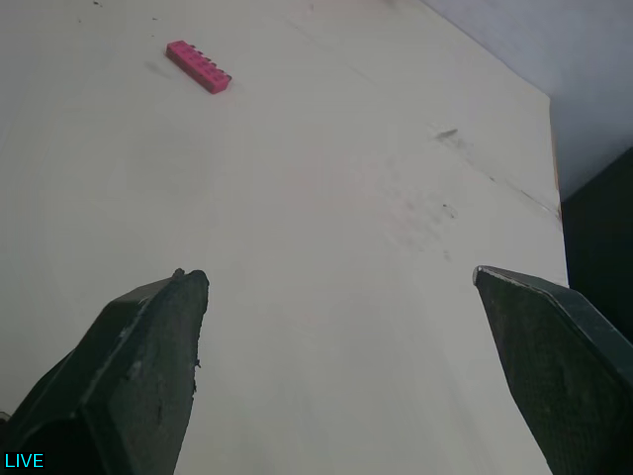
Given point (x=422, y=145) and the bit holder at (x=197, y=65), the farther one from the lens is point (x=422, y=145).
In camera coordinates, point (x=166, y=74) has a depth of 25 cm.
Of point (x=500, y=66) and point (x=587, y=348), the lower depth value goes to point (x=587, y=348).
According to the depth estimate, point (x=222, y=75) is 27 cm from the camera.
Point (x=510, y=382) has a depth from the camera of 9 cm.
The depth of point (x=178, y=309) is 8 cm.
